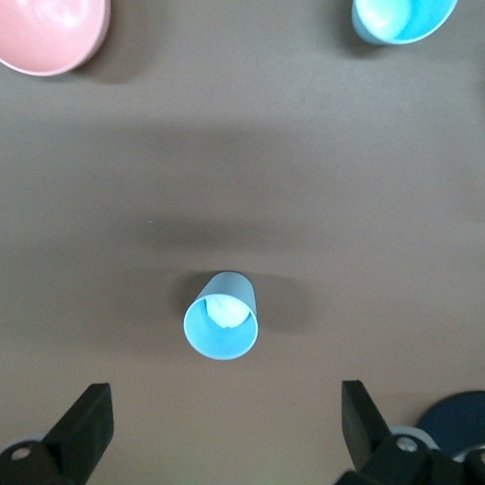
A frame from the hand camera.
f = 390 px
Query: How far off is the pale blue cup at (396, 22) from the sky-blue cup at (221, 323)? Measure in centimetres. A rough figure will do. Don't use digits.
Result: thirty-five centimetres
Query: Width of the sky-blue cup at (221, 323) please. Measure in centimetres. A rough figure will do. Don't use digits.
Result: eight centimetres
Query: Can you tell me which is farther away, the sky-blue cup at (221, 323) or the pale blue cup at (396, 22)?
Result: the sky-blue cup
